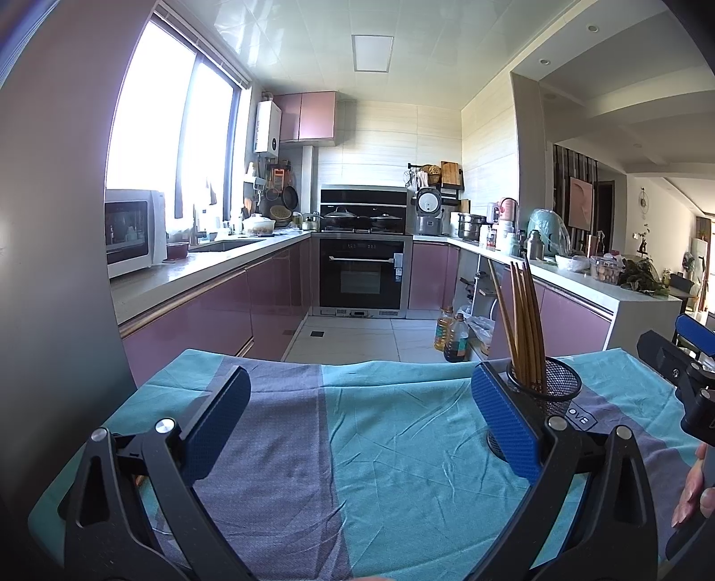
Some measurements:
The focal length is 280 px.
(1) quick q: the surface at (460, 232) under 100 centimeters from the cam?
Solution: no
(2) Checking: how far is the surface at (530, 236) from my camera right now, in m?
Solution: Looks like 1.252 meters.
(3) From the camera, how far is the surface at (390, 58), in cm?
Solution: The depth is 155.6 centimeters.
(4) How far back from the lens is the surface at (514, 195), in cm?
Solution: It's 162.3 centimeters away.
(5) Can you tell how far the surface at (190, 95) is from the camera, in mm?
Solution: The depth is 1175 millimeters.
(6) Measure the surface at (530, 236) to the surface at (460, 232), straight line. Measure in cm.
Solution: ~90.6 centimeters
